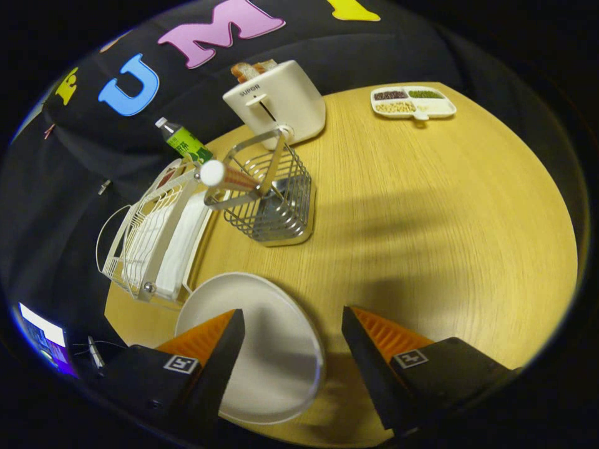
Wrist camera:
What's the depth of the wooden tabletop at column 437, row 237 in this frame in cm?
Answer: approximately 15.7cm
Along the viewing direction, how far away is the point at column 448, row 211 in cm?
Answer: approximately 16.3cm
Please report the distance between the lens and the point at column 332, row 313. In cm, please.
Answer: approximately 16.2cm
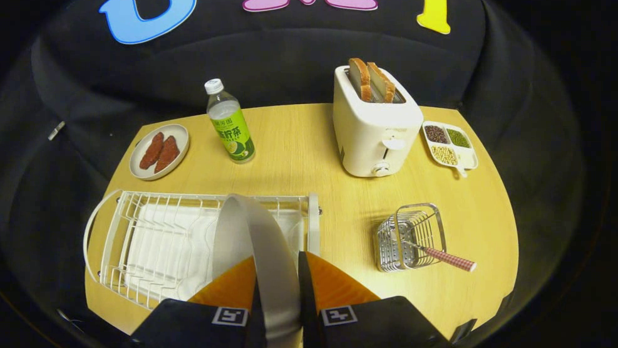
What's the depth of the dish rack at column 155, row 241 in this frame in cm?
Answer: approximately 30.6cm
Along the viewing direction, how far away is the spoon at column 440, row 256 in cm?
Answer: approximately 20.7cm
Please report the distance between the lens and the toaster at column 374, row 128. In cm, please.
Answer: approximately 28.6cm
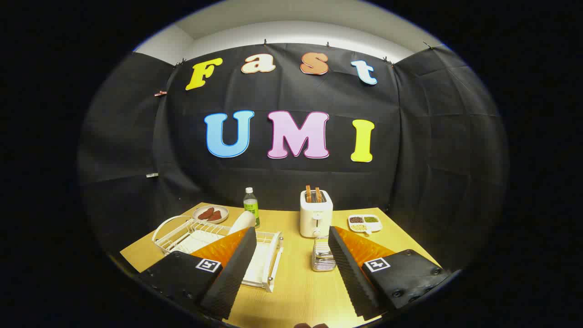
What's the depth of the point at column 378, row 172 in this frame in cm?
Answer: approximately 87.3cm
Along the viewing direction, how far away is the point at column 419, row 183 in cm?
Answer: approximately 74.5cm
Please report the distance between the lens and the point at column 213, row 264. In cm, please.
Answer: approximately 6.2cm
